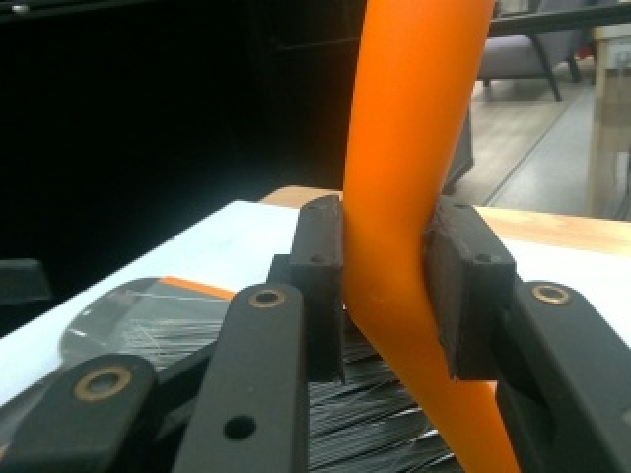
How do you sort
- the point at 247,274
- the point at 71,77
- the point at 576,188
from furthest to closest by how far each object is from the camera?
the point at 576,188 → the point at 71,77 → the point at 247,274

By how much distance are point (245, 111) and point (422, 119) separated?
146.0cm

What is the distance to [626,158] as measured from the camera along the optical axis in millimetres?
1295

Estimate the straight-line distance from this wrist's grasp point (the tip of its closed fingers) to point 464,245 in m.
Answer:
0.035

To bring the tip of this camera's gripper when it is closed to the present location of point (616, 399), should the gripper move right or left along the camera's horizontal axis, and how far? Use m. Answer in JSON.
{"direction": "right", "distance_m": 0.017}

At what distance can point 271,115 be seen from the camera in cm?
145.3

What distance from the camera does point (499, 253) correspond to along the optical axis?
7.5cm

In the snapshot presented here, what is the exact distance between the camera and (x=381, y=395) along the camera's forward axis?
291 mm

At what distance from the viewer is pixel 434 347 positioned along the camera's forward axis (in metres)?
0.096

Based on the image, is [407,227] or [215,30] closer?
[407,227]

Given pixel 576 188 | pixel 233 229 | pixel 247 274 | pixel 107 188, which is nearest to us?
pixel 247 274

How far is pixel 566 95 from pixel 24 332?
3.584 m

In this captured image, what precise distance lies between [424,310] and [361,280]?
1.6 cm

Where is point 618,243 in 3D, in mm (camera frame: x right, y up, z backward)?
(302, -7, -400)

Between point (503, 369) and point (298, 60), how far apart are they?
1.493 metres

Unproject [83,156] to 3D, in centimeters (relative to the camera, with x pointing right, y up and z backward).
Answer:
(-56.5, 19.7, -110.1)

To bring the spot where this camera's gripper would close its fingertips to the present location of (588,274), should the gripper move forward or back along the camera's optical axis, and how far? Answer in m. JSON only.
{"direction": "forward", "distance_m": 0.241}

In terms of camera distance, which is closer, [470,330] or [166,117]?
[470,330]

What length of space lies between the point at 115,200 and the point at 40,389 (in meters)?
0.887

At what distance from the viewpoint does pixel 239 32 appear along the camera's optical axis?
133.8 cm

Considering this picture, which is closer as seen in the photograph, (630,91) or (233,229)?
(233,229)

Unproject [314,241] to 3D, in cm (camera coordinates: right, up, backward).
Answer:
(0.0, -0.1, -8.4)

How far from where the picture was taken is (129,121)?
1185 millimetres

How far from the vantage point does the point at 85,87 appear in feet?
3.566

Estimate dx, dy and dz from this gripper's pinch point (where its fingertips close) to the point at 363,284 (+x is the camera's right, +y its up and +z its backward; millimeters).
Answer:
(-7, -5, 14)

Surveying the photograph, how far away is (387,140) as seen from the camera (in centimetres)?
8.4

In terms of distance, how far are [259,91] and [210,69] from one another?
0.162 metres
